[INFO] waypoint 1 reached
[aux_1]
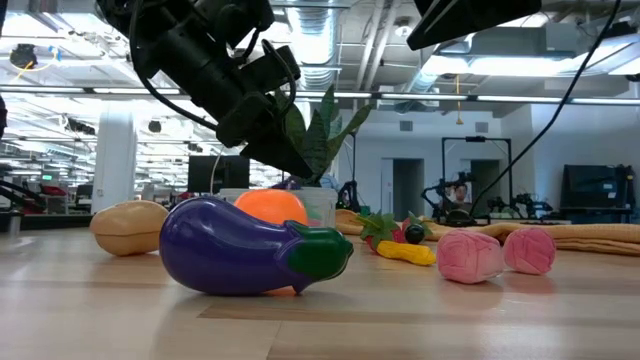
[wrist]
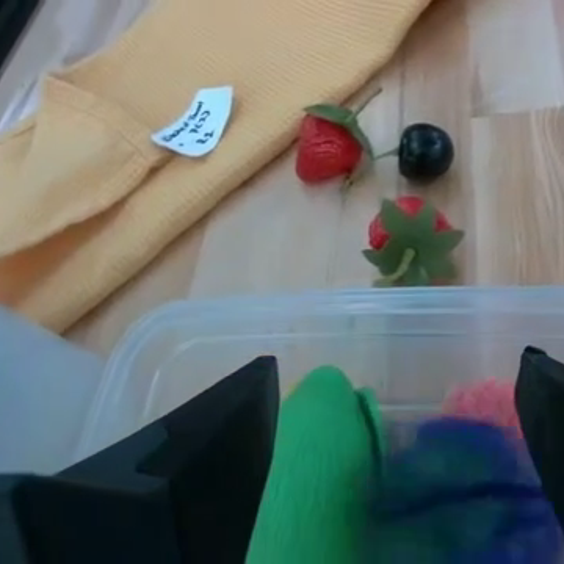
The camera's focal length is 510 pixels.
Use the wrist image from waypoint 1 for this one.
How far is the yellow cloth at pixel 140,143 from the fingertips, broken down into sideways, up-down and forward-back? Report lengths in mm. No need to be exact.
left: 125 millimeters / up: 35 millimeters / forward: 194 millimeters
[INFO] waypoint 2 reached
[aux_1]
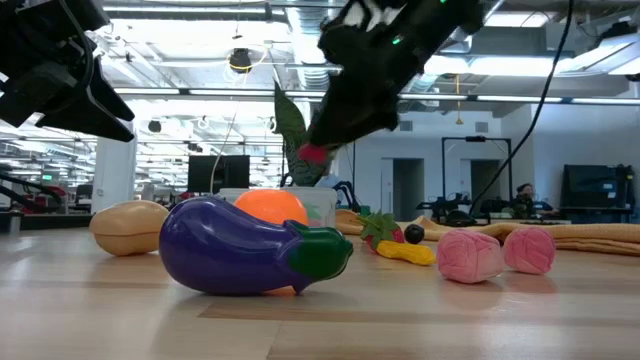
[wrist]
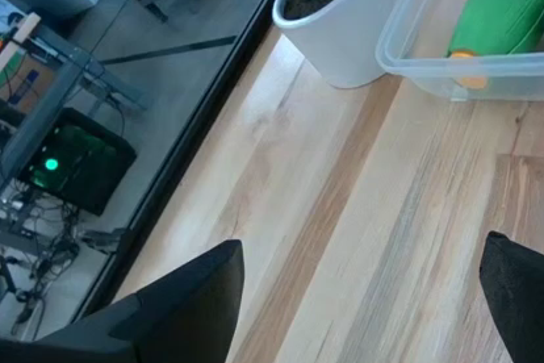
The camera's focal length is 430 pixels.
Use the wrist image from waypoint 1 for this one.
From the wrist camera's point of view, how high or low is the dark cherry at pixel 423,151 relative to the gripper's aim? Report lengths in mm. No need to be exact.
up: 36 millimeters
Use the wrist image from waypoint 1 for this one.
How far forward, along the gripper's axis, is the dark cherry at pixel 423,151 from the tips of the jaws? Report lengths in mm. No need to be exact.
129 millimeters
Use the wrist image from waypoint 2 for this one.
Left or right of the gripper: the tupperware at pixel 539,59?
right
